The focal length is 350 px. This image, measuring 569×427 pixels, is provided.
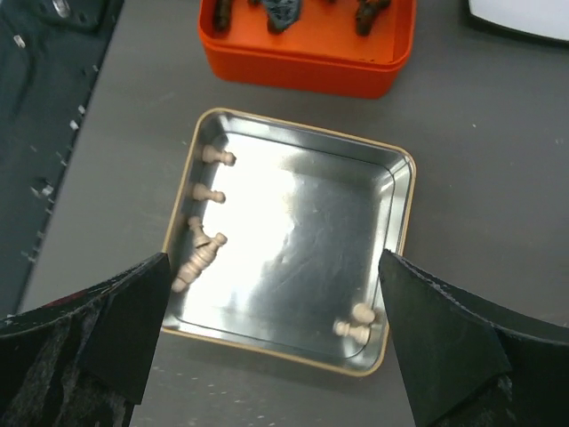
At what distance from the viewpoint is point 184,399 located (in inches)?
11.97

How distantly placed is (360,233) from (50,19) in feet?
1.216

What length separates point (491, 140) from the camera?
342 mm

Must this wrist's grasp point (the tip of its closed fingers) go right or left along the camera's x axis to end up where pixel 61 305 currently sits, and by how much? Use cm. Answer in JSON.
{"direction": "left", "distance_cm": 5.5}

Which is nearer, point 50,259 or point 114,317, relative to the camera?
point 114,317

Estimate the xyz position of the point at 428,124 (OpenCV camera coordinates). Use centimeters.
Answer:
(14.3, -9.1, 34.3)

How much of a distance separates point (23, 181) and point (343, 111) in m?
0.314

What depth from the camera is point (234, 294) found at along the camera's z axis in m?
0.315

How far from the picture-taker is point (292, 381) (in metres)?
0.308

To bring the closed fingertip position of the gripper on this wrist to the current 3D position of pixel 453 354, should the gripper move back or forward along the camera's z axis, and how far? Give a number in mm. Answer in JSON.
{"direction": "back", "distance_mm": 61}

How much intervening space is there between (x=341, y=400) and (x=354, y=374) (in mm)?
66

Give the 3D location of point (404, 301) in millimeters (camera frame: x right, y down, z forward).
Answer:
(42, 30, 123)

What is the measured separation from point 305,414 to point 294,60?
308 mm

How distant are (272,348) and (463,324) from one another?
0.246 meters

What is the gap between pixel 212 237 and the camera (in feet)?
1.040

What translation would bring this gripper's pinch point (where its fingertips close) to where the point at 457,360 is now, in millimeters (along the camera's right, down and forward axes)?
(47, 16, -63)

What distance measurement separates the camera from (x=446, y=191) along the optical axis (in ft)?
1.096

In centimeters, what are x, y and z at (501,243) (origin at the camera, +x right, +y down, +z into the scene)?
(20.6, 2.5, 32.7)

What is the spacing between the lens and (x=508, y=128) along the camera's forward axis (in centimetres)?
34.4

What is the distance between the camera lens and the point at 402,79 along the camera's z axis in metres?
0.350

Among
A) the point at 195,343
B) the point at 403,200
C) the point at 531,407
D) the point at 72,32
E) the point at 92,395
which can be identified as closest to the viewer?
the point at 531,407

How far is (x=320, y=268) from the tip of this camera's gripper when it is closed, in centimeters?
17.6

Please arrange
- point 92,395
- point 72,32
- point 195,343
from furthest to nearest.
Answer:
point 72,32 → point 195,343 → point 92,395

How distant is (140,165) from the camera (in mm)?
333

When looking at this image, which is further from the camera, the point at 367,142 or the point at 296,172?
the point at 296,172

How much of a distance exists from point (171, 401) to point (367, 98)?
1.102 feet

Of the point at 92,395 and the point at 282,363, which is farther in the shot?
the point at 282,363
